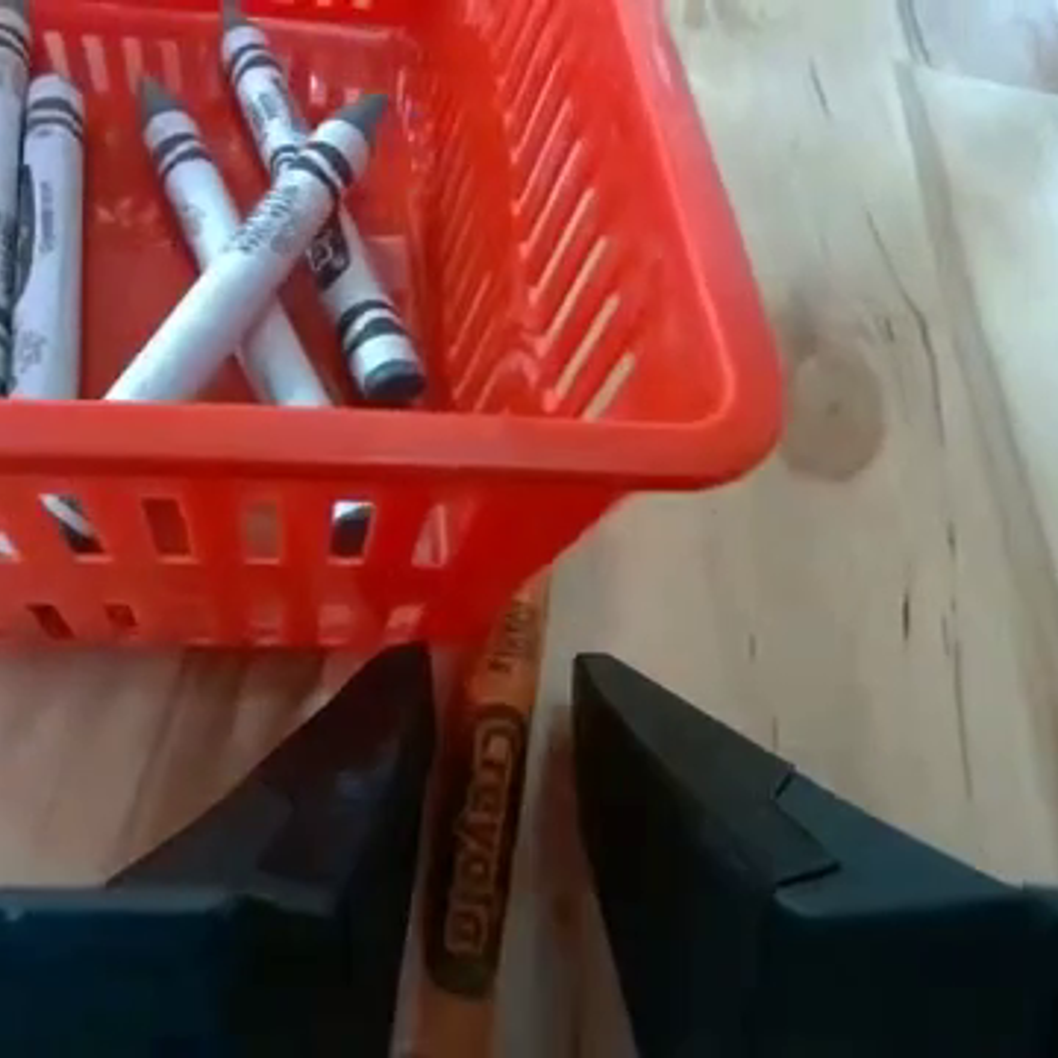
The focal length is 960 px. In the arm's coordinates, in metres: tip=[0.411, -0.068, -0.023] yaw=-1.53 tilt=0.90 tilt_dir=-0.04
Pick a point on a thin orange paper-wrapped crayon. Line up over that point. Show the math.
Thin orange paper-wrapped crayon: pixel (474, 827)
Spot straight below the gripper: (505, 703)
Offset right in the image ≈ -0.006 m
Offset up in the image ≈ -0.017 m
Image right, in the arm's axes = (cos(yaw), sin(yaw)) = (cos(-1.53), sin(-1.53)) = (0.041, -0.999)
Image up, in the arm's axes = (-sin(yaw), cos(yaw)) = (0.999, 0.041)
Move = offset right · image right + offset up · image up = -0.006 · (0.041, -0.999) + (-0.017) · (0.999, 0.041) = (-0.017, 0.005) m
Target = tip + move = (0.411, -0.068) + (-0.017, 0.005) = (0.394, -0.063) m
Distance to move = √((-0.017)² + 0.005²) = 0.018 m
Lined up already (within 0.02 m)? 0.018 < 0.02, so yes
